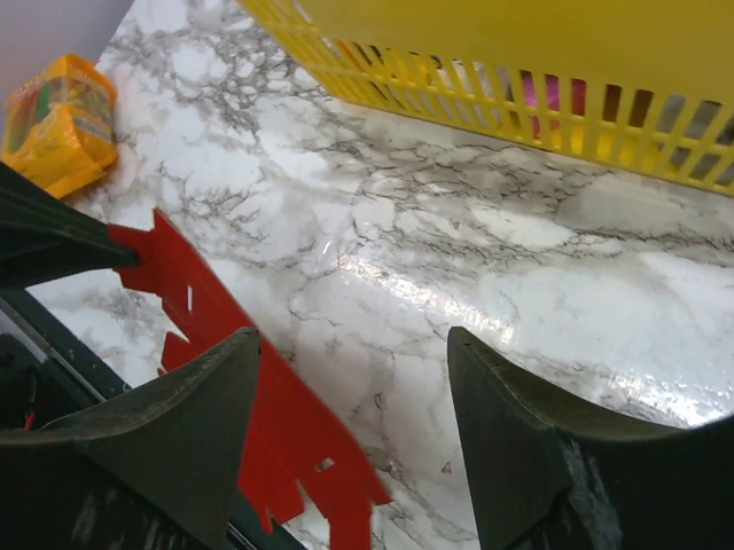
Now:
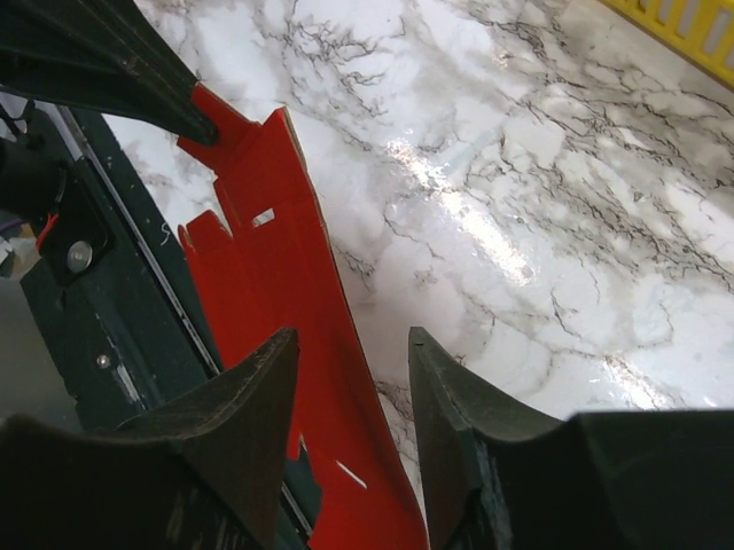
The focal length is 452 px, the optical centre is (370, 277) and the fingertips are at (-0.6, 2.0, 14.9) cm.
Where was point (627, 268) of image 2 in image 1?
[469, 277]
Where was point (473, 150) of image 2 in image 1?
[336, 238]
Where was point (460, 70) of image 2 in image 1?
[310, 187]
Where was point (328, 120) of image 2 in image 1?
[229, 257]
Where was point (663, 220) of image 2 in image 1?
[479, 234]
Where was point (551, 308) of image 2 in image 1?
[429, 329]
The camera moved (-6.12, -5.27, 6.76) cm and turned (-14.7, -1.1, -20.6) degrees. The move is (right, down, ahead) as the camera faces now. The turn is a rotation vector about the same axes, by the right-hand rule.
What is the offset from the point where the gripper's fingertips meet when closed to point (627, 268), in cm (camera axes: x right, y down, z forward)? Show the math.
In image 1: (469, 277)
Lens distortion: small
Without the rotation = (469, 277) rotated by (14.7, 1.1, 20.6) degrees = (495, 199)
Shift in x = 495 - 627 = -132 px
Pixels from centre = 495 - 370 = 125 px
Depth = (focal length * move right - pixels from centre * move ahead) / shift = (452 * (-6.12) - 125 * 6.76) / (-132) = (-2766.24 - 845) / (-132) = -3611.24 / (-132) = 27.4 cm
Right of the camera: about 15.8 cm
Down from the camera: about -0.5 cm
From the fingertips = (right, down, depth) - fingertips = (15.8, -0.5, 27.4) - (-0.6, 2.0, 14.9) = (16.4, -2.5, 12.5) cm
Between the fingers? no
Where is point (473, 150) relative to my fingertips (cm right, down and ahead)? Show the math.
In image 1: (336, 238)
Lens distortion: small
Without the rotation = (336, 238) rotated by (14.7, 1.1, 20.6) degrees = (381, 110)
Shift in x = 381 - 473 = -92 px
Pixels from centre = 381 - 370 = 11 px
Depth = (focal length * move right - pixels from centre * move ahead) / shift = (452 * (-6.12) - 11 * 6.76) / (-92) = (-2766.24 - 74.36) / (-92) = -2840.6 / (-92) = 30.9 cm
Right of the camera = (x - centre x) * depth / focal length = (473 - 370) * 30.9 / 452 = 7.0 cm
Down from the camera = (y - centre y) * depth / focal length = (150 - 277) * 30.9 / 452 = -8.7 cm
From the fingertips = (right, down, depth) - fingertips = (7.0, -8.7, 30.9) - (-0.6, 2.0, 14.9) = (7.6, -10.7, 16.0) cm
Between the fingers? no
